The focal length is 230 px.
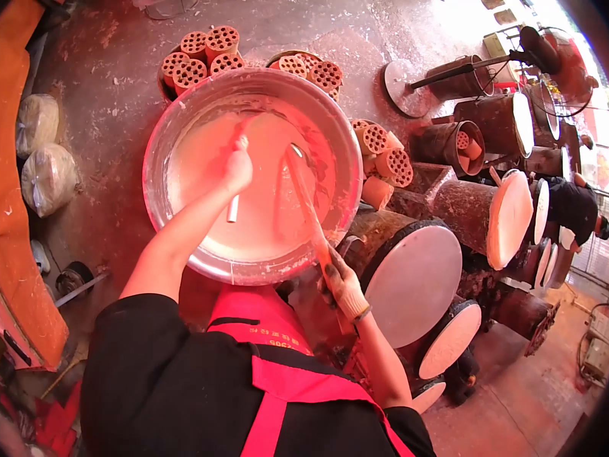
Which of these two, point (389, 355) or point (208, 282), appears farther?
point (208, 282)

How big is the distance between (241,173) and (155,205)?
22.7 cm

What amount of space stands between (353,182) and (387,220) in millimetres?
175

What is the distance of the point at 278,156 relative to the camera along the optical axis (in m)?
0.62

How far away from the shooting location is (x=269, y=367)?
223 millimetres

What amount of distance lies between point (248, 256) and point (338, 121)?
17.80 inches

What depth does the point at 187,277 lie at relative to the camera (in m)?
1.13

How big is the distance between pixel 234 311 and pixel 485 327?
2.45 meters

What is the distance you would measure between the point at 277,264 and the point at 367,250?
24.3cm

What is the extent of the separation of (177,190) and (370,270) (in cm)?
53.5

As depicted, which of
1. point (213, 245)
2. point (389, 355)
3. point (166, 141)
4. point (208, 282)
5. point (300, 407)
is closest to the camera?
point (300, 407)

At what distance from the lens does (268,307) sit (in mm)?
554

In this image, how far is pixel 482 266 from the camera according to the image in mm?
1562

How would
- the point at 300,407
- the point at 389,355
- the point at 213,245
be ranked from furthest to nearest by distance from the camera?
the point at 213,245 > the point at 389,355 > the point at 300,407

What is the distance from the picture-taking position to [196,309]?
3.986ft

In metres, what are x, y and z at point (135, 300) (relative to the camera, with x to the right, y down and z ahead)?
(-0.153, 0.067, 0.166)

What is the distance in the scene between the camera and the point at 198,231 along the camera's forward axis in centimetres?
33.6

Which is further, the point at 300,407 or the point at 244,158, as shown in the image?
the point at 244,158

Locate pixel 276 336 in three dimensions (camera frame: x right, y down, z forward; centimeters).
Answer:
(-5.2, 21.6, 43.3)

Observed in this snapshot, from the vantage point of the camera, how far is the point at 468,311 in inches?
28.40

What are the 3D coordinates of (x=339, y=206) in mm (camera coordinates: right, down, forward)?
(94, -60, 623)

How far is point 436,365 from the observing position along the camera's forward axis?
759 mm

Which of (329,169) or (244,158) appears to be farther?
(329,169)
